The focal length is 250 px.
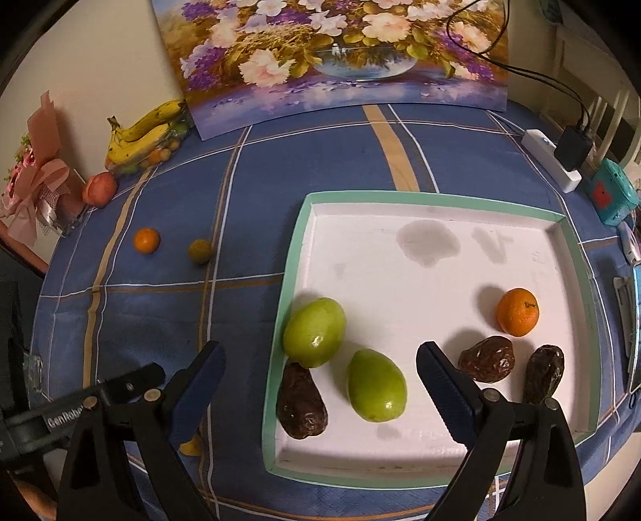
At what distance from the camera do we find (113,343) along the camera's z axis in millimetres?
213

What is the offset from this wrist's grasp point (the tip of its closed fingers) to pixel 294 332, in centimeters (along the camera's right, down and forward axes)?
(-1.7, 0.0, 2.6)

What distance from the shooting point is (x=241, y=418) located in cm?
16.6

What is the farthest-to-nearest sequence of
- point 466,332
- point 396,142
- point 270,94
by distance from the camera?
point 270,94 > point 396,142 > point 466,332

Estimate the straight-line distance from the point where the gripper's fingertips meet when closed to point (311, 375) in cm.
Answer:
5.8

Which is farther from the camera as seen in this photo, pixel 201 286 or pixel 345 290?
pixel 201 286

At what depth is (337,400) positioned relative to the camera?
0.162 meters

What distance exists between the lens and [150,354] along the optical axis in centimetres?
20.1

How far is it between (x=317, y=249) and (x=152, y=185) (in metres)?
0.339

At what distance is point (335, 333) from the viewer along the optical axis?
0.509ft

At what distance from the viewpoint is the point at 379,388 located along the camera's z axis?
13.3 centimetres

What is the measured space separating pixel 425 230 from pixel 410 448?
18.5cm

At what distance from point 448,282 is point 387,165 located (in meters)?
0.147

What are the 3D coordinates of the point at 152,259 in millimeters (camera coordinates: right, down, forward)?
(-209, -20, 256)

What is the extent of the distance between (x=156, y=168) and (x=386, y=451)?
0.539 metres

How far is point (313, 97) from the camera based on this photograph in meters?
0.320

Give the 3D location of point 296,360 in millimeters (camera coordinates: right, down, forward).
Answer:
(-15, 56, 154)

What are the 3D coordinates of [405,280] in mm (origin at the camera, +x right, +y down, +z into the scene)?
(70, 5, 193)

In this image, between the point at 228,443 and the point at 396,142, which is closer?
the point at 228,443

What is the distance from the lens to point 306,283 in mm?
206

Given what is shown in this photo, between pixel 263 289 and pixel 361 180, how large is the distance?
0.495 feet

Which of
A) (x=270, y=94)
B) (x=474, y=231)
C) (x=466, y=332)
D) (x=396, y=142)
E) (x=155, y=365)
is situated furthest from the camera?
(x=270, y=94)

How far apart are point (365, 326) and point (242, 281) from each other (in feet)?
0.388

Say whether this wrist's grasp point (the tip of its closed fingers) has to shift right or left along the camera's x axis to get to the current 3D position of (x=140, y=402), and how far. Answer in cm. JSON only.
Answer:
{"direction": "left", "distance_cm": 6.1}

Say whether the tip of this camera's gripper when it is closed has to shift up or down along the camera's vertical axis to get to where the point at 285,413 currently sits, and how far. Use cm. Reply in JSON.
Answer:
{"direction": "down", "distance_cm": 5.3}

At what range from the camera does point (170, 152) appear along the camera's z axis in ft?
1.185

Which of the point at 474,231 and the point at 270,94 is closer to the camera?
the point at 474,231
